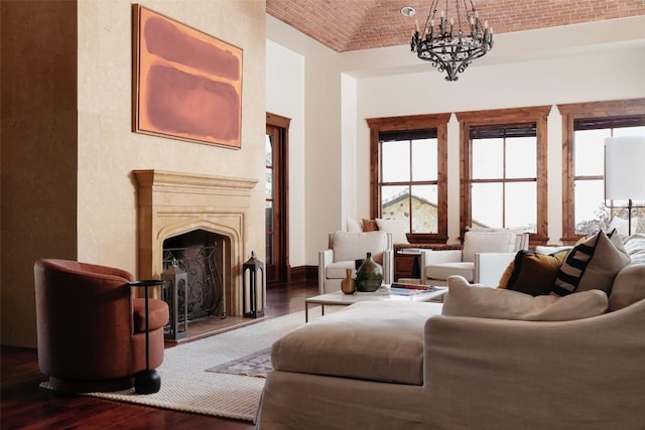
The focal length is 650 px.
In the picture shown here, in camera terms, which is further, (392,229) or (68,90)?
(392,229)

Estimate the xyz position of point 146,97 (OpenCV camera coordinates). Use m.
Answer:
(-1.38, -0.93, 5.14)

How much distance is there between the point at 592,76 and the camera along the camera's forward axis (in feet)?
28.5

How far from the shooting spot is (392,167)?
10.0 m

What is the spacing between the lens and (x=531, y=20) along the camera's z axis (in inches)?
329

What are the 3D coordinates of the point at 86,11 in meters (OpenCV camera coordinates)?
(-1.68, -1.45, 4.64)

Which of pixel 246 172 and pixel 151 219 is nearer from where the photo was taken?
pixel 151 219

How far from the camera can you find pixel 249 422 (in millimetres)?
3213

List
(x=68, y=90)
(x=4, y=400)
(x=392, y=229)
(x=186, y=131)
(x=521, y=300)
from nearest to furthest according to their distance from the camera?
(x=521, y=300), (x=4, y=400), (x=68, y=90), (x=186, y=131), (x=392, y=229)

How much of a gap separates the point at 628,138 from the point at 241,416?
12.6ft

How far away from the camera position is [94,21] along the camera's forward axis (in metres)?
4.71

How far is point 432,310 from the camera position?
11.5 feet

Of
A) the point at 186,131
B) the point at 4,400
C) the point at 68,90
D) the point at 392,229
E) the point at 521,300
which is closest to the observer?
the point at 521,300

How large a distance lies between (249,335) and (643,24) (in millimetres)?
6069

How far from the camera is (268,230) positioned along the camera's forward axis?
916cm

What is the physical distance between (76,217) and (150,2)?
1.87 meters

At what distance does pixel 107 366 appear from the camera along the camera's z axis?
367 centimetres

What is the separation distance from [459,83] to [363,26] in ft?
5.27

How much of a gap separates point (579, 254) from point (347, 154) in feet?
24.1

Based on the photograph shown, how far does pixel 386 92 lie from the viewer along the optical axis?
995cm

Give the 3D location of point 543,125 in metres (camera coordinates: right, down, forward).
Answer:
(3.04, -1.23, 8.98)

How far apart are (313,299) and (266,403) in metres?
2.07
